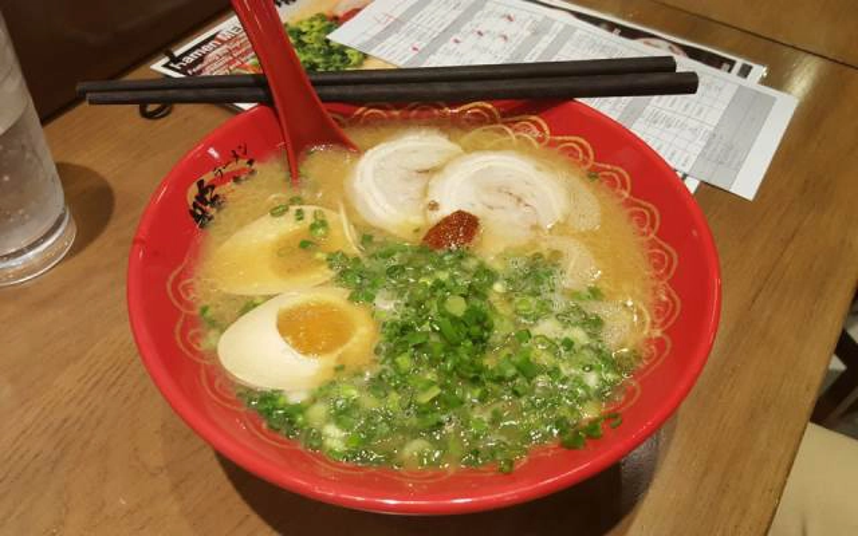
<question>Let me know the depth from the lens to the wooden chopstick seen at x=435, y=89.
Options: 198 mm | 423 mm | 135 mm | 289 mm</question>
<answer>423 mm</answer>
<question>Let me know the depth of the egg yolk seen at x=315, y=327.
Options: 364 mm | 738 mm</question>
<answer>364 mm</answer>
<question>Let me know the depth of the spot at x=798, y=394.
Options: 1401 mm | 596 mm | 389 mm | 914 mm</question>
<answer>389 mm</answer>
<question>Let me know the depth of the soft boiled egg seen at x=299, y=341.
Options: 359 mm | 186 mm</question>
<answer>359 mm</answer>
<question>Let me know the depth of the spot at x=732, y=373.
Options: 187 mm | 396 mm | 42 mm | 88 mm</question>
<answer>396 mm</answer>
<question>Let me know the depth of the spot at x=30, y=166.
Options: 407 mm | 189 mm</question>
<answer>407 mm</answer>
